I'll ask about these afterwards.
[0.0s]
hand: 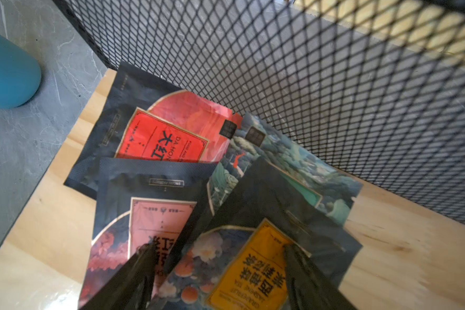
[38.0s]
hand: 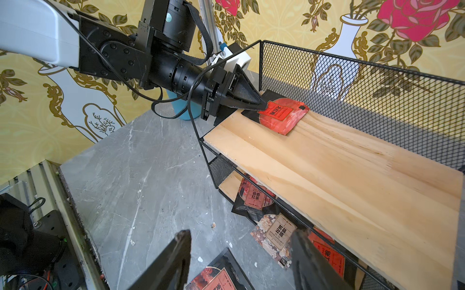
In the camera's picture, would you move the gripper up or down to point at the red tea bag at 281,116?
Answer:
up
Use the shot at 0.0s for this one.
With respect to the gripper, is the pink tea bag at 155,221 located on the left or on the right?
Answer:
left
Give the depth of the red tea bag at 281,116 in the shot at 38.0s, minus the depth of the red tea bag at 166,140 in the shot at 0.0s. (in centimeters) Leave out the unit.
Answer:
16
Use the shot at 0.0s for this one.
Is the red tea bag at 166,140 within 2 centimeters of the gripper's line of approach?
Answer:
no
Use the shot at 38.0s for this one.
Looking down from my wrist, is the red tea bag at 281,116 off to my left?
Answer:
no
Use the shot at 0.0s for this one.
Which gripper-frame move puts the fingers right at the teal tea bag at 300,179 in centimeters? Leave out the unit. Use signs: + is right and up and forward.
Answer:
(+4, +3, +2)
